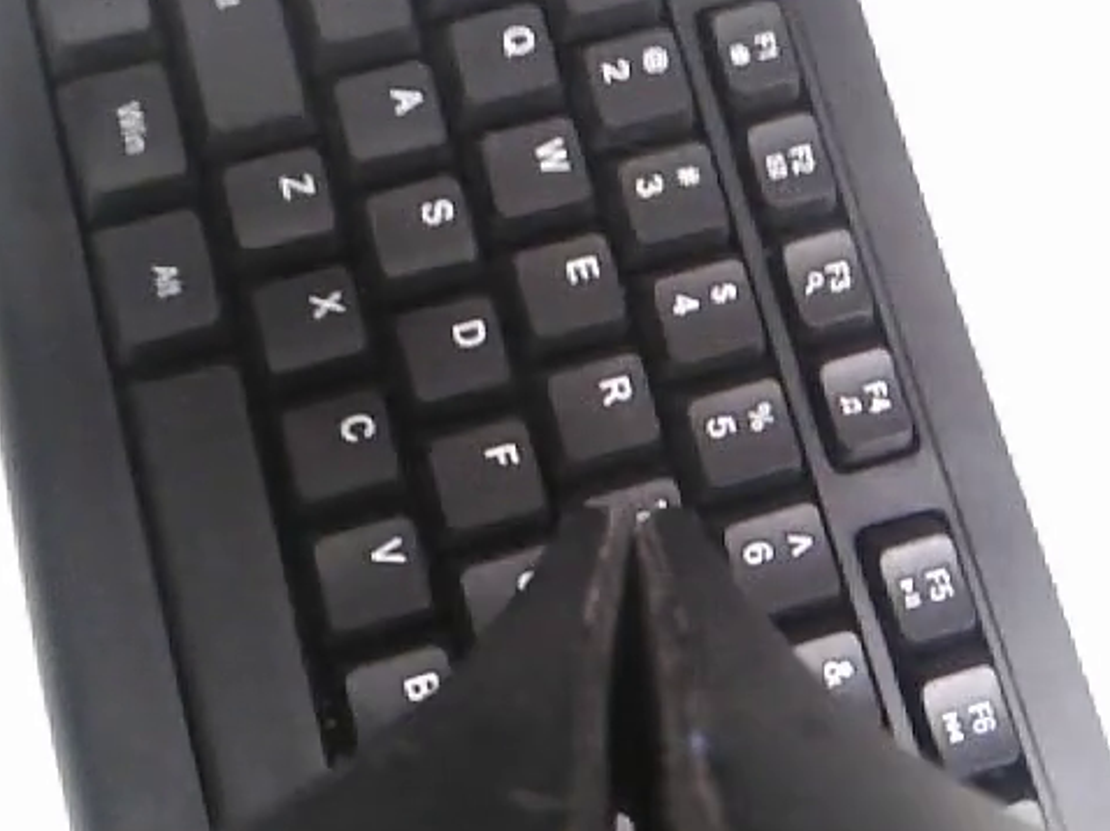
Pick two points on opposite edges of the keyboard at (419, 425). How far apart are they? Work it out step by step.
Actual span ~ 14.4 cm
Edge pixels: (11, 496), (965, 331)
Span in pixels = sqrt((965 - 11)**2 + (496 - 331)**2) = 968 px
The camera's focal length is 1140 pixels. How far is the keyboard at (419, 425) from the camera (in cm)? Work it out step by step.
Depth = focal length * actual span / span in pixels = 1140 * 14.4 / 968 = 17.0 cm
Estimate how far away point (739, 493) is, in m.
0.169
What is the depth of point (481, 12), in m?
0.179
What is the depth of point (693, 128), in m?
0.177
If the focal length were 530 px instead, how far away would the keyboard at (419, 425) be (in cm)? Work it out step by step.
Depth = focal length * actual span / span in pixels = 530 * 14.4 / 968 = 7.9 cm
